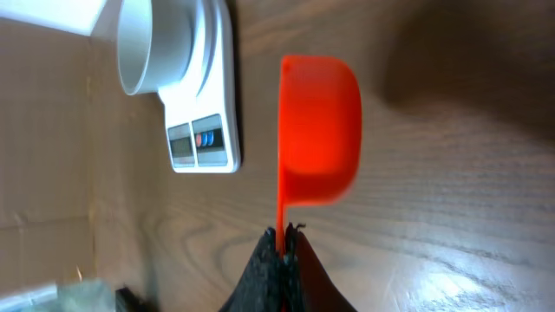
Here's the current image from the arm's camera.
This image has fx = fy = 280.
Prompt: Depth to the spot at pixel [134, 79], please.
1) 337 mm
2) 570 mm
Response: 1

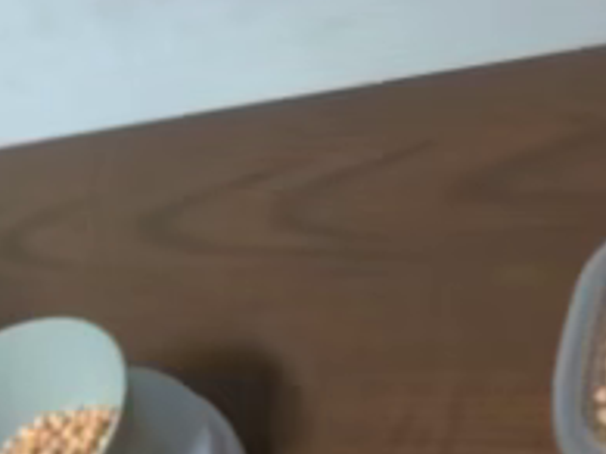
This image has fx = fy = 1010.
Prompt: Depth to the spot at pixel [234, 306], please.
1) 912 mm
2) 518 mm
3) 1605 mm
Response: 2

